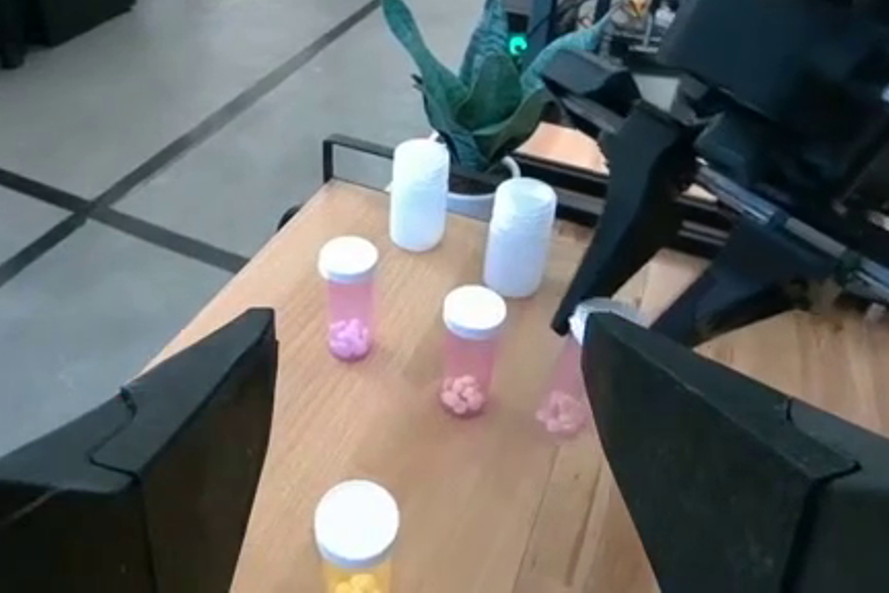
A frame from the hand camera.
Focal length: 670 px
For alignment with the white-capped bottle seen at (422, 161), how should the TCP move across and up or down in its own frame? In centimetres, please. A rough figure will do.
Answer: It's 1 cm to the right and 4 cm down.
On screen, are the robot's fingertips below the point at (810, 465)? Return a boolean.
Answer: False.
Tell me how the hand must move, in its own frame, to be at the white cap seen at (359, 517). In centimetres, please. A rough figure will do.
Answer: 2 cm to the left, 10 cm down and 7 cm forward.
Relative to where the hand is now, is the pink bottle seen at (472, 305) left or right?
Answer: For the pink bottle seen at (472, 305), it's right.
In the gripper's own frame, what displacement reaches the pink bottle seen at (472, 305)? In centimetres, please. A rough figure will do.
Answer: In the end effector's own frame, reaching the pink bottle seen at (472, 305) takes a move of 3 cm to the right, 7 cm down and 16 cm forward.
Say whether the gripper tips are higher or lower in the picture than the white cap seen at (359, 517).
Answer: The gripper tips are higher in the picture.
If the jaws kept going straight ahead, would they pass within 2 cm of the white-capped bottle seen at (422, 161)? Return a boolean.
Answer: False
